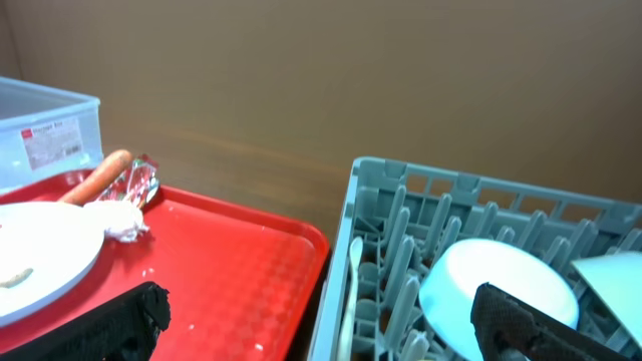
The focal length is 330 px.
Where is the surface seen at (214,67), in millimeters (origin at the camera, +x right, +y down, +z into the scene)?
(-207, -223, 648)

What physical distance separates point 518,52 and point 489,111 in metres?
0.095

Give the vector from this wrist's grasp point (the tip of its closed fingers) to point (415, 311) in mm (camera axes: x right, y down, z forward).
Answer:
(88, 83, 195)

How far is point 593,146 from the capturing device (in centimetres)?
50.7

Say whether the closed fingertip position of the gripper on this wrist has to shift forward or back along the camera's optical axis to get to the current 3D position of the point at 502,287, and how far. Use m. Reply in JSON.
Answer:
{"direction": "forward", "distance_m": 0.149}

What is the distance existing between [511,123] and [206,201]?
49.3 cm

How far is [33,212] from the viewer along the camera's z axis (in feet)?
1.224

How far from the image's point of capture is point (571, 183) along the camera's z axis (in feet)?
1.761

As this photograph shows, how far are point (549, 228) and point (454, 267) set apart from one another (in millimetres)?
201

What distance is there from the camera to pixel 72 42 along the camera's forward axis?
72.6cm

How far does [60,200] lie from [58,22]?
550 millimetres

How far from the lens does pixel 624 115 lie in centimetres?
47.8

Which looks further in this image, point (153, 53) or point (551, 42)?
point (153, 53)

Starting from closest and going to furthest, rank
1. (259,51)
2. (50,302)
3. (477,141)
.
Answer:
(50,302)
(477,141)
(259,51)

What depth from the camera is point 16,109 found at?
56.5 cm

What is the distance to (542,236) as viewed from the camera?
0.382 meters

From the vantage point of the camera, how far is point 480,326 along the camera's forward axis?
9.0 centimetres

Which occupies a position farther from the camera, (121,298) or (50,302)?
(50,302)

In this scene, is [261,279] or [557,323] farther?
[261,279]

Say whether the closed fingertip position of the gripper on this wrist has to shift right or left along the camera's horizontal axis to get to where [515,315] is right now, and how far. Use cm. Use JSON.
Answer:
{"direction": "right", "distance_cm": 4.7}

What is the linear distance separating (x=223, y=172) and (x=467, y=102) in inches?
16.92

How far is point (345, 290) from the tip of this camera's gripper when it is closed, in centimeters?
14.0

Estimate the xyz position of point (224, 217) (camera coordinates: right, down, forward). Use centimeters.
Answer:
(-12.7, 5.1, 44.0)

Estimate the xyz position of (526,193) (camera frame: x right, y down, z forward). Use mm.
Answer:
(259, 17, 402)

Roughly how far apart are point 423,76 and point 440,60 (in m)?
0.035

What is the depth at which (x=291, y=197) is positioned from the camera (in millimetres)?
518

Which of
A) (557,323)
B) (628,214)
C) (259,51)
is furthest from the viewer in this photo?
(259,51)
